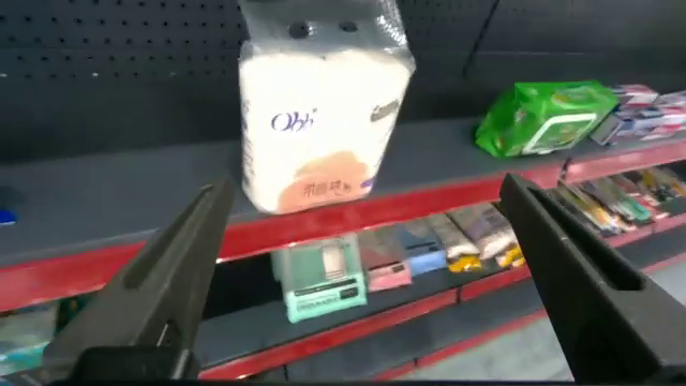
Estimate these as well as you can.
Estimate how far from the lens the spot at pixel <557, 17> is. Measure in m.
Roughly 0.761 m from the viewpoint.
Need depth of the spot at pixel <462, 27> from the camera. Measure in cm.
I'd say 66.7 cm.
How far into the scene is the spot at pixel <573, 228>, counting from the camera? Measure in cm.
Maybe 9.8 cm.
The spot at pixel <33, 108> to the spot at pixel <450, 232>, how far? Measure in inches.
It comes to 34.2 in.
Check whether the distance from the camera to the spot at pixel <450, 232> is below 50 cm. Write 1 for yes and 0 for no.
0
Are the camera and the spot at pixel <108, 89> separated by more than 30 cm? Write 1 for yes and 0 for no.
1
